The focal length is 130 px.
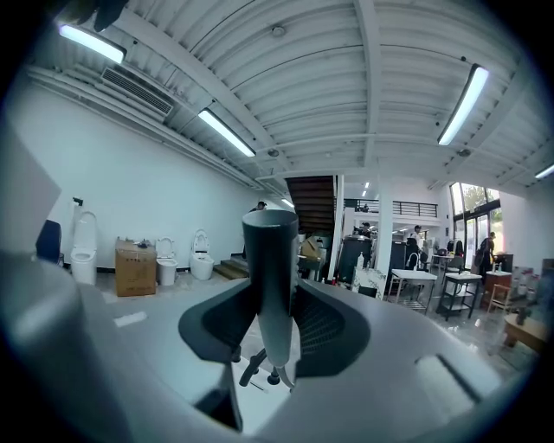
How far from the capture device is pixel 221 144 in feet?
8.473

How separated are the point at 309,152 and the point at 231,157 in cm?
194.3

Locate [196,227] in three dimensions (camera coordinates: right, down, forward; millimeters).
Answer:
(-1868, 216, 2804)

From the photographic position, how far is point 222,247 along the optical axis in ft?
11.579

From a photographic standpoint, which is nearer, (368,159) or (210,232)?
(368,159)

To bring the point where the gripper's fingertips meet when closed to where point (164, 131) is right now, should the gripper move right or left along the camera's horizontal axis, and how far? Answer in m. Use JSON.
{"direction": "left", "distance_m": 1.884}

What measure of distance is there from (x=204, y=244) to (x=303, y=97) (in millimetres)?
3367

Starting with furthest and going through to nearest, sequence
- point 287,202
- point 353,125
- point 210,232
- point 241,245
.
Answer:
point 287,202
point 241,245
point 210,232
point 353,125

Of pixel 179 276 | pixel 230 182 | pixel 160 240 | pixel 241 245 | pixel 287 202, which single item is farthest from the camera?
pixel 287 202

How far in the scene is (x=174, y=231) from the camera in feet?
7.703

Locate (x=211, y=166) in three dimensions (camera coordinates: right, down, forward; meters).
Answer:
(-1.552, -1.248, 2.884)

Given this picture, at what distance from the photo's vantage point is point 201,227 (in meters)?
2.929

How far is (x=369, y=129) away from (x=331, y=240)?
2.686 metres

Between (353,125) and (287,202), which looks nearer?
(353,125)

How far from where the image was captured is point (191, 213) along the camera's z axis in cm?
268.9

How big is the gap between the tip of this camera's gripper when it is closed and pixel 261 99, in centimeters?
215.2

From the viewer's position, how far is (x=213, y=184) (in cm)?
314.3

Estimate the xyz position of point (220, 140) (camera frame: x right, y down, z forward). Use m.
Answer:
(-1.192, -1.669, 2.469)

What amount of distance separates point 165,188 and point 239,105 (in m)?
2.048

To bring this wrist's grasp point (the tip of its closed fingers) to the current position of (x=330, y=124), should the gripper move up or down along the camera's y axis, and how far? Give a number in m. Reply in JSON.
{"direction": "up", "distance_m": 1.505}

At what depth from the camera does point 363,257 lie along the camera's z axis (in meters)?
2.234

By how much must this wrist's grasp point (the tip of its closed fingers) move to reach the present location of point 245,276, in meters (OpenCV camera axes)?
(-0.708, 1.332, 2.802)

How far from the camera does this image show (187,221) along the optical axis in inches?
102.48

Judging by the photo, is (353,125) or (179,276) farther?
(179,276)

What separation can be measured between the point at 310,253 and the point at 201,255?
7.881 ft

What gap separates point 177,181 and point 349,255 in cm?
385.8

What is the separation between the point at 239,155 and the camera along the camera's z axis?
300.1 cm
